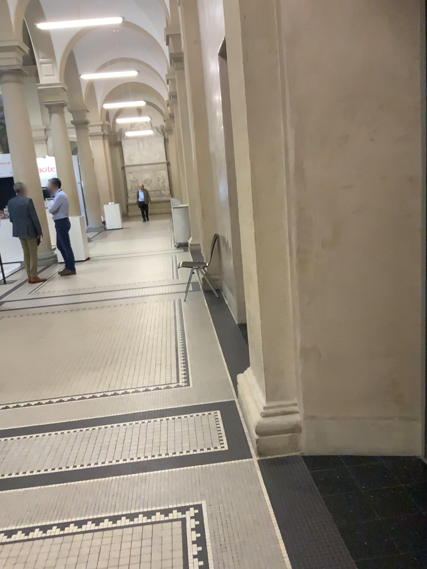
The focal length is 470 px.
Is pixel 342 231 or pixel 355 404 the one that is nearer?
pixel 342 231

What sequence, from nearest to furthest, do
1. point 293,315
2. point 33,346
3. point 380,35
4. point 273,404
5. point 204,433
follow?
point 380,35
point 293,315
point 273,404
point 204,433
point 33,346

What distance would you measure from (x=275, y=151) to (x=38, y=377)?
9.33 feet

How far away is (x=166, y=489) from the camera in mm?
2398

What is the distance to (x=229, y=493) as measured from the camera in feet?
7.62

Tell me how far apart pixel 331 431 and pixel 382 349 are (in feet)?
1.77

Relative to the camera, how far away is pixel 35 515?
7.50ft

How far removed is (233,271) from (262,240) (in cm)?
222

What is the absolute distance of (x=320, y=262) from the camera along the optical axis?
93.8 inches

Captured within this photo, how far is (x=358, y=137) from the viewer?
223 centimetres

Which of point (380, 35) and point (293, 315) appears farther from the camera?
point (293, 315)

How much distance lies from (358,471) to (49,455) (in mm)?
1768

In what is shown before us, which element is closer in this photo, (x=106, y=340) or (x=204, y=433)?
(x=204, y=433)

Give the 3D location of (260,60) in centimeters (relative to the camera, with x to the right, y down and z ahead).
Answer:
(22, -108, 230)

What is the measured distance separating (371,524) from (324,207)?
1.45m

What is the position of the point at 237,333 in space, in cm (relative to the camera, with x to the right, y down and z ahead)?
(23, 49, 455)

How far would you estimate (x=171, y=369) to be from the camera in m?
3.99

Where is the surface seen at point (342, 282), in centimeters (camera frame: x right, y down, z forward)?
(64, 0, 239)

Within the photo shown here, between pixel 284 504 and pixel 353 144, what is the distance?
5.64ft

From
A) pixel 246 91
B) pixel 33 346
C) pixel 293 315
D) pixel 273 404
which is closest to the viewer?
pixel 246 91

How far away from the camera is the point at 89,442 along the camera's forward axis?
2.94 m

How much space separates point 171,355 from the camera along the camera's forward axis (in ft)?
14.1

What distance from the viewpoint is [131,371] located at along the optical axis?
4.01m
